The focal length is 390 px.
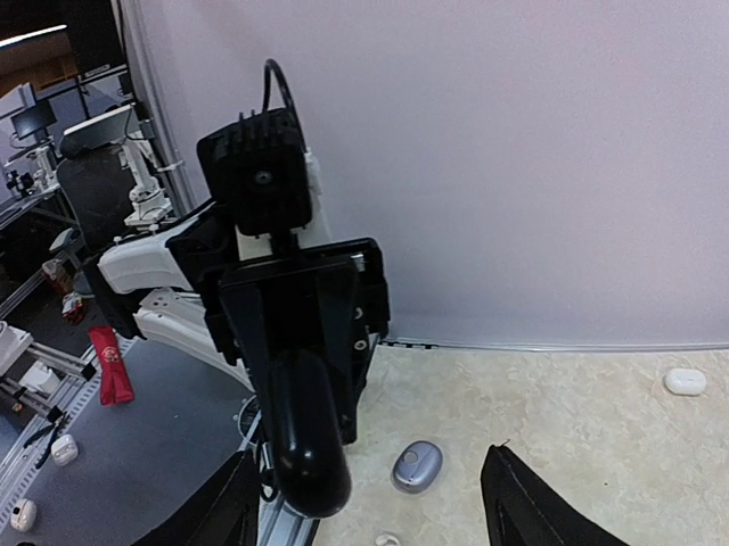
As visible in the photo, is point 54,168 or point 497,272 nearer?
point 497,272

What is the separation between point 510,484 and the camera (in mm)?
71

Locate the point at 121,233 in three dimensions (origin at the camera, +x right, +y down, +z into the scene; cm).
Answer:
(-139.2, -21.3, 190.4)

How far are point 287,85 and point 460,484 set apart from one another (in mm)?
515

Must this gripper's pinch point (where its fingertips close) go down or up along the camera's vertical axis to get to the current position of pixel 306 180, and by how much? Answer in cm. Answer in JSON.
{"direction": "up", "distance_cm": 9.1}

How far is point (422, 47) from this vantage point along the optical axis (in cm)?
38.1

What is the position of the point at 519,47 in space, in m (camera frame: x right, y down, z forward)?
(0.167, -0.244, 0.352)

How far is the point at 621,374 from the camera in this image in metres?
0.452

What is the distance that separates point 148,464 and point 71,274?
2814mm

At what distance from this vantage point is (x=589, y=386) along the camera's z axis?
0.451 meters

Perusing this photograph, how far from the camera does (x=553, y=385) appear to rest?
1.531 feet

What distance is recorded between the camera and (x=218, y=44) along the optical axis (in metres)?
0.426

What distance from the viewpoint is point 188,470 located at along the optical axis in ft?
1.411

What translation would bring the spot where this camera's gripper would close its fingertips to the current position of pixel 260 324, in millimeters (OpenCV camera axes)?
(-48, -29, 74)

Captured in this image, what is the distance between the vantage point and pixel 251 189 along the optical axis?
6.01 inches

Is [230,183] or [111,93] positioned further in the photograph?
[111,93]

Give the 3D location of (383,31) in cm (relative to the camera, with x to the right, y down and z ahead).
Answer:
(1.9, -27.0, 38.0)

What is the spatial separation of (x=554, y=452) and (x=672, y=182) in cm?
36.7

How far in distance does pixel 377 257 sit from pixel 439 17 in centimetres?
31.3

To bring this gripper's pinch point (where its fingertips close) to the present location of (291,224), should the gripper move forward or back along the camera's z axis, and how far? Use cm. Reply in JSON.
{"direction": "forward", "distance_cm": 8.0}

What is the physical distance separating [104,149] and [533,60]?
217.2cm

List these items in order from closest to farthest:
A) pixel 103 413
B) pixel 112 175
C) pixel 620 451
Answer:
pixel 620 451, pixel 103 413, pixel 112 175

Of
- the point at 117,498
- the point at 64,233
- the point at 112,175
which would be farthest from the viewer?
the point at 112,175

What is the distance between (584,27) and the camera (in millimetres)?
316

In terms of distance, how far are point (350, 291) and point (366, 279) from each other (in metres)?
0.038

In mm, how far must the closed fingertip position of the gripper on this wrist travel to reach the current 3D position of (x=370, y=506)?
350

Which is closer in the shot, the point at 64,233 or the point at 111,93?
the point at 64,233
